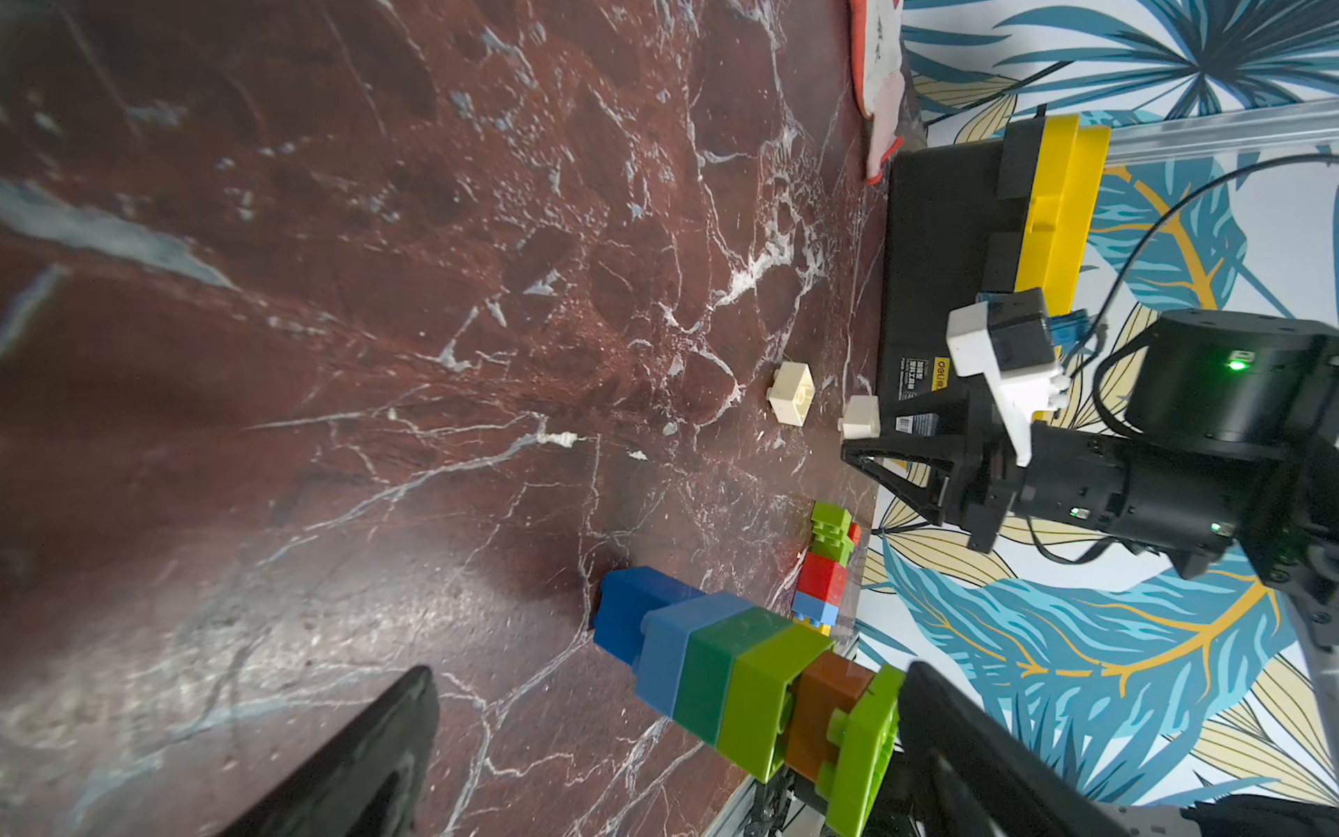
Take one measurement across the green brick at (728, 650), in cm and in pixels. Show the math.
Actual size ≈ 5.4 cm
Edges: (680, 725), (756, 607)
Size in pixels = √((756 - 680)² + (725 - 607)²) = 140 px
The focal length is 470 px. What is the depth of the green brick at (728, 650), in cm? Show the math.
Distance from the camera = focal length · actual size / size in pixels = 470 · 5.4 / 140 = 18.1 cm
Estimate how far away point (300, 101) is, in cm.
11.0
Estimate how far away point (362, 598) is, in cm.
13.8
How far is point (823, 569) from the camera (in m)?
0.48
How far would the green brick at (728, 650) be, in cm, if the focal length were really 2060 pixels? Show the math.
Distance from the camera = focal length · actual size / size in pixels = 2060 · 5.4 / 140 = 79.5 cm
